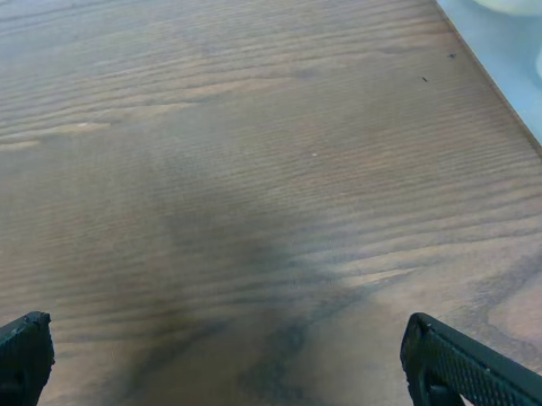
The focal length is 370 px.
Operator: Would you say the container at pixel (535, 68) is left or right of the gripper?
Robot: right
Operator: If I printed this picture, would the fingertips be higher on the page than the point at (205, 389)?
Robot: yes
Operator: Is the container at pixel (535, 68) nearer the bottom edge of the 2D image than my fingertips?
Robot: no
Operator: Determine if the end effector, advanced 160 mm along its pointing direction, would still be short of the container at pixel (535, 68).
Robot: yes
